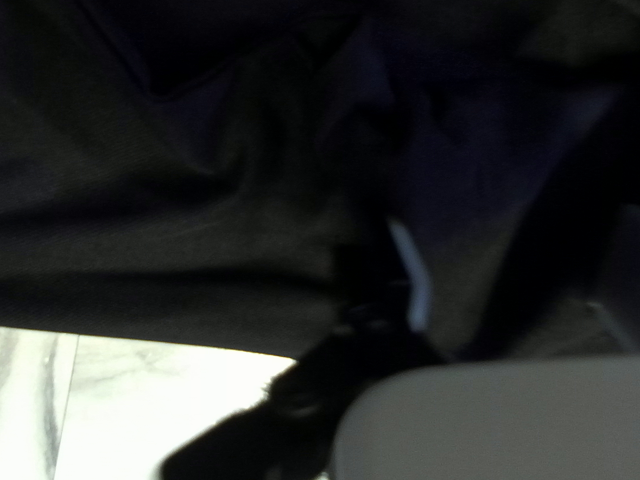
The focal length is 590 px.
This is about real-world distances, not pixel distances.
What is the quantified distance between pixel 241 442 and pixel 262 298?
74 mm

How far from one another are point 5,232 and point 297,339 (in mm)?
85

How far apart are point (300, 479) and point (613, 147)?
12.6 cm

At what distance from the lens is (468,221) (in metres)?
0.159

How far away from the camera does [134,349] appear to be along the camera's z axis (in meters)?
0.182

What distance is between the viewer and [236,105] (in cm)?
14.4

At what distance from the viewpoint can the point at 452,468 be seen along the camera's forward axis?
6.8cm

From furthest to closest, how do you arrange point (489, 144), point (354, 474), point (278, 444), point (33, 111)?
point (489, 144), point (33, 111), point (278, 444), point (354, 474)

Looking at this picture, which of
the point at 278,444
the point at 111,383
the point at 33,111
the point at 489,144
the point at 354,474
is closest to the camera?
the point at 354,474

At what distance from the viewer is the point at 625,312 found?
15.0 centimetres

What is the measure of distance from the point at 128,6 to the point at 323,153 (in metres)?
0.058

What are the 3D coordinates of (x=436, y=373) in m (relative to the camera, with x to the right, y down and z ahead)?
(0.015, 0.018, 0.079)

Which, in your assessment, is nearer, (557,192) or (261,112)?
(261,112)

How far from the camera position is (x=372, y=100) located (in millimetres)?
147

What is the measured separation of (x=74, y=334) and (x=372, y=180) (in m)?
0.093

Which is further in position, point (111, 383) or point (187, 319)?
point (111, 383)

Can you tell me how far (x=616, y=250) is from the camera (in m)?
0.154

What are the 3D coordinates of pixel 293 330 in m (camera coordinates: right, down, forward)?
(-0.008, 0.026, 0.171)

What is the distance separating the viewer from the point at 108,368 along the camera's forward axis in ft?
0.600

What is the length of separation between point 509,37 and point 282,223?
2.95 inches

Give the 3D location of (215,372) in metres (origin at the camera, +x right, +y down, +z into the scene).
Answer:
(-0.035, 0.045, 0.197)

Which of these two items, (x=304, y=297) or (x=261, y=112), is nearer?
(x=261, y=112)

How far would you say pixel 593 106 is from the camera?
16.5cm
